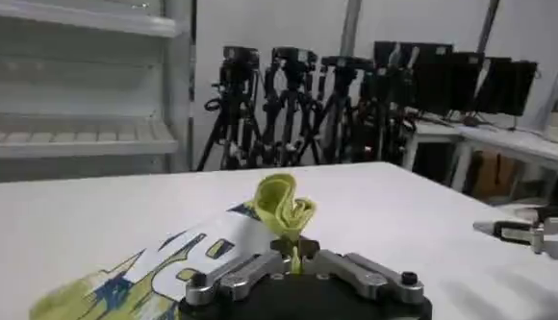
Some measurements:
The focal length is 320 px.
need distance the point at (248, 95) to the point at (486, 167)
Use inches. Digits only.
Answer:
88.5
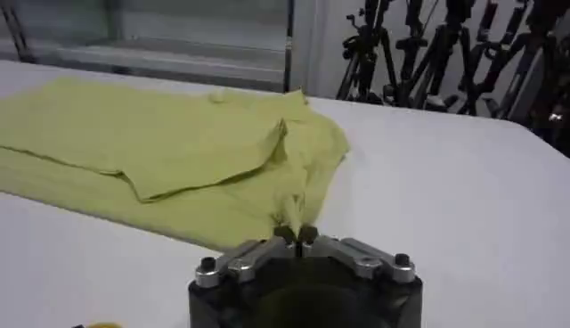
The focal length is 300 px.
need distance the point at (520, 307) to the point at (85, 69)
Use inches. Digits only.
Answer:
62.1
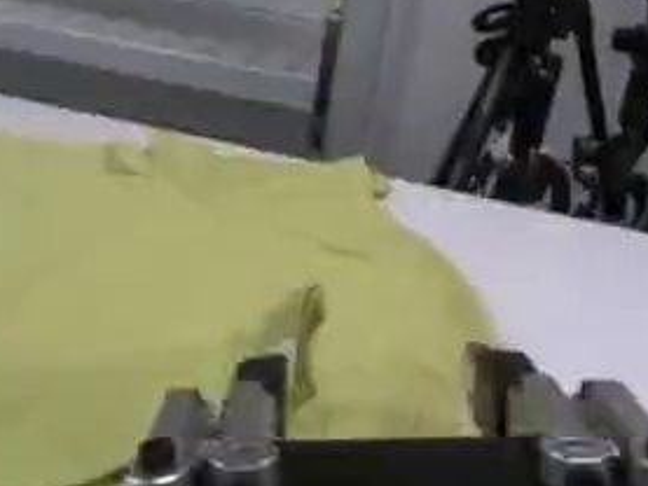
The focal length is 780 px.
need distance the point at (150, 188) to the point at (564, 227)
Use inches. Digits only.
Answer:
9.9
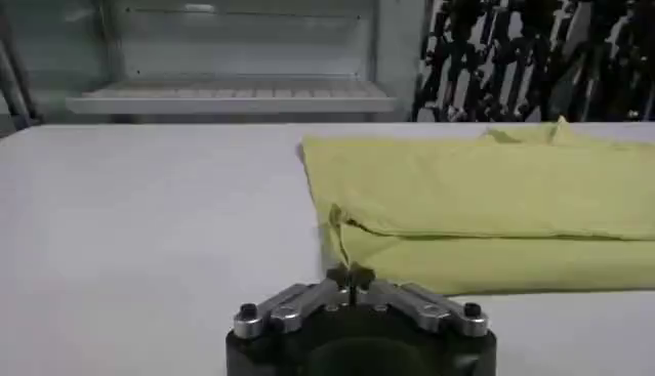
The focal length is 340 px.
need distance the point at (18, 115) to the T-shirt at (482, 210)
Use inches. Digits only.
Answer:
39.4
